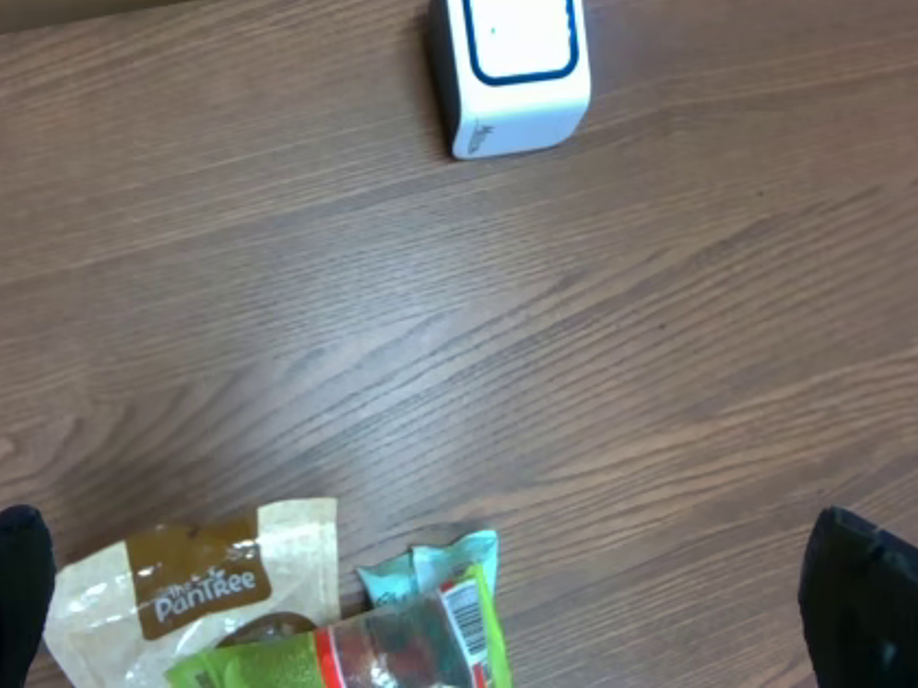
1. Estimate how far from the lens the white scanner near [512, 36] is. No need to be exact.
About 0.44 meters
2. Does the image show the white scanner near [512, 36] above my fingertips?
Yes
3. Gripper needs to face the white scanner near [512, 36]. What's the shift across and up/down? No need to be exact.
Right by 0.06 meters and up by 0.02 meters
